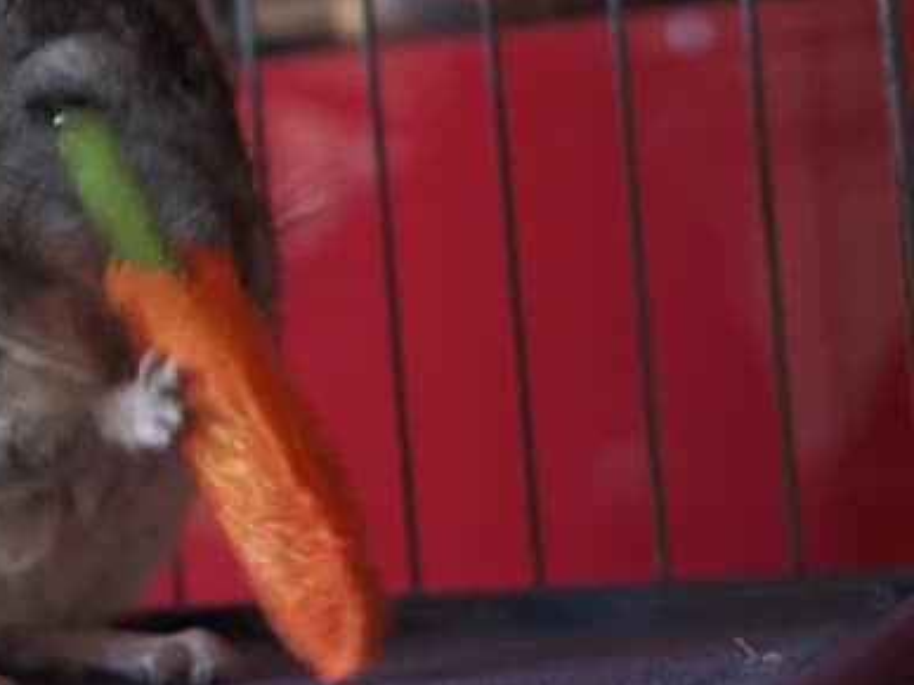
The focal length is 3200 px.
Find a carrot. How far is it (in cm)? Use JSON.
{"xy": [237, 419], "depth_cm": 77.1}
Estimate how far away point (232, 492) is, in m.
0.773
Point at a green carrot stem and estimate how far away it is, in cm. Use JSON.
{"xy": [109, 190], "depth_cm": 78.3}
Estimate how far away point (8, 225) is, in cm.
81.6
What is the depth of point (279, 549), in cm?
76.1
